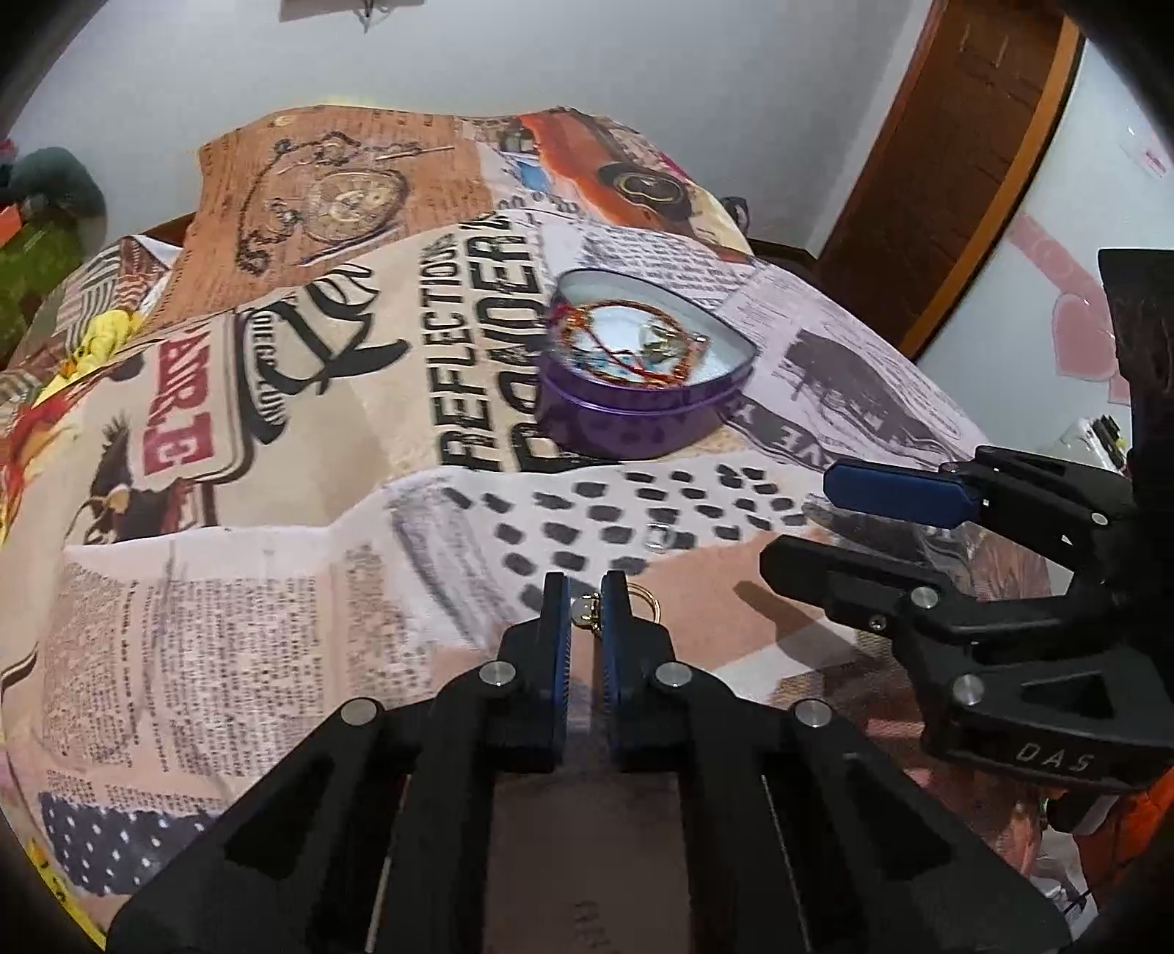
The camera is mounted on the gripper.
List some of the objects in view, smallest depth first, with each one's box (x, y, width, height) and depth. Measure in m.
1. purple heart-shaped tin: [536, 269, 222, 190], 0.161 m
2. beaded bracelet: [558, 299, 150, 90], 0.191 m

